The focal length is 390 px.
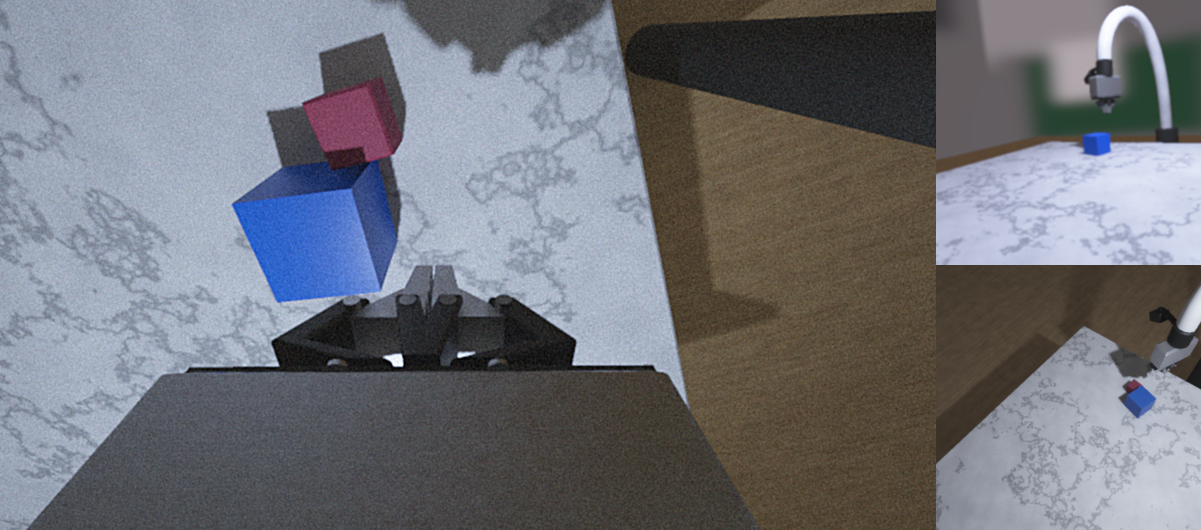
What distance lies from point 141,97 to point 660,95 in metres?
0.87

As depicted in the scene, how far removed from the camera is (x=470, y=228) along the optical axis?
0.814 feet

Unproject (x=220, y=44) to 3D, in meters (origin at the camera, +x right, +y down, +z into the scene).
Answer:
(-0.126, -0.112, 0.195)

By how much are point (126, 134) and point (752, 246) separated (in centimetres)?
119.8

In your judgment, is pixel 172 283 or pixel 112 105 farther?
pixel 172 283

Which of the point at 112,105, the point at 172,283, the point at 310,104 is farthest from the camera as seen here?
the point at 172,283

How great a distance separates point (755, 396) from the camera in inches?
50.37

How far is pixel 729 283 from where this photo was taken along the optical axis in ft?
3.44

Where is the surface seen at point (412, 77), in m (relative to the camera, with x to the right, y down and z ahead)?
(-0.029, -0.099, 0.203)

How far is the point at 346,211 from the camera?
0.18 m

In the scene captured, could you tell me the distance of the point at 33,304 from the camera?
278 millimetres

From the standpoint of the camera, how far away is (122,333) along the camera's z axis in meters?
0.29

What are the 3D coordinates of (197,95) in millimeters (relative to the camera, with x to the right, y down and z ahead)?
(-146, -91, 207)

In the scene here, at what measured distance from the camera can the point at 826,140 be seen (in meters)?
0.86

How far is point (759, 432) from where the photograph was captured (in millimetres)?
1375

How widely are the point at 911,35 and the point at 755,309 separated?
99.1 cm

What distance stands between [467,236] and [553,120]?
3.37 inches

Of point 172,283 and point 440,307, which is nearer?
point 440,307

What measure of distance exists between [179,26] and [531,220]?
0.694 feet

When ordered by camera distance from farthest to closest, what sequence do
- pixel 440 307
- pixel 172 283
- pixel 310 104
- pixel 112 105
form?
pixel 172 283, pixel 112 105, pixel 310 104, pixel 440 307

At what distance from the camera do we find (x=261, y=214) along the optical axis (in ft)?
0.59

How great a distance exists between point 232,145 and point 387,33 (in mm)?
109
